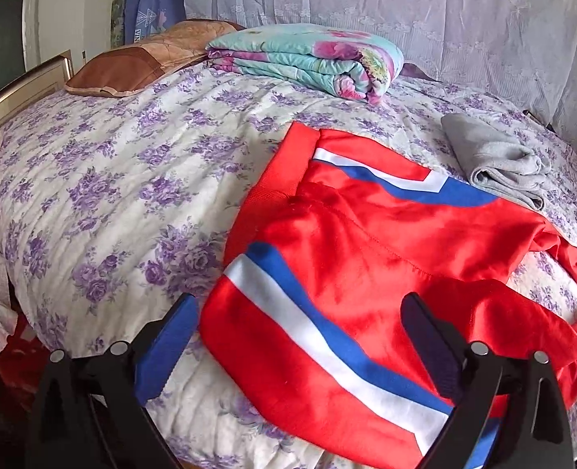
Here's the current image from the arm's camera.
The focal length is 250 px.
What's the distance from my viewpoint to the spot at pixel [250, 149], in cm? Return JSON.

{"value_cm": 28.5}

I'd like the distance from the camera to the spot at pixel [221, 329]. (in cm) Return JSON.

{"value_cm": 12.4}

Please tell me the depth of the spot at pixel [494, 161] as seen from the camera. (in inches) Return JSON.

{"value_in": 11.4}

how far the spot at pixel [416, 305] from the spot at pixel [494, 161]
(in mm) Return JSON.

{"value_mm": 367}

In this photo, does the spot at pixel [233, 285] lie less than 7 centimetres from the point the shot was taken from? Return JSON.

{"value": false}

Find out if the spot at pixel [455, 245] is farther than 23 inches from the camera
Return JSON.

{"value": false}

